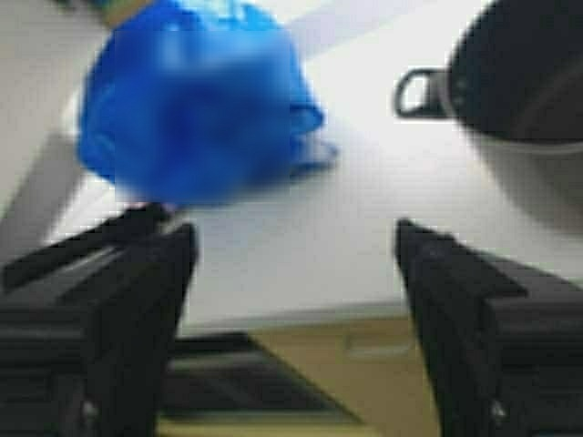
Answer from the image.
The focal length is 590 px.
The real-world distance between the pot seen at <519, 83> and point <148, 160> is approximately 48.8 cm.
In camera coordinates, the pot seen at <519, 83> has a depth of 59.6 cm.
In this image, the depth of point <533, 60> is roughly 58.2 cm.
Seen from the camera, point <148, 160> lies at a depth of 80.6 cm.
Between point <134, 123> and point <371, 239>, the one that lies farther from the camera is point <134, 123>.
